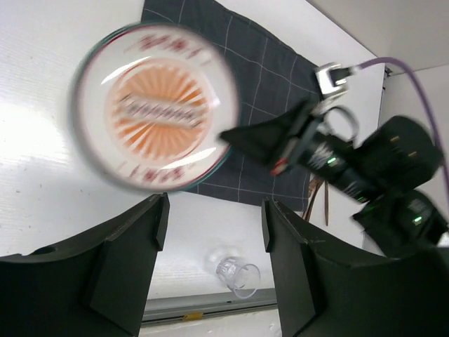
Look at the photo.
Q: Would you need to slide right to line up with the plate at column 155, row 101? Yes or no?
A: No
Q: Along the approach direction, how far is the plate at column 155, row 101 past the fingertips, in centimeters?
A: About 19.2 cm
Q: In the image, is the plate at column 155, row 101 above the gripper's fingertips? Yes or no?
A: Yes
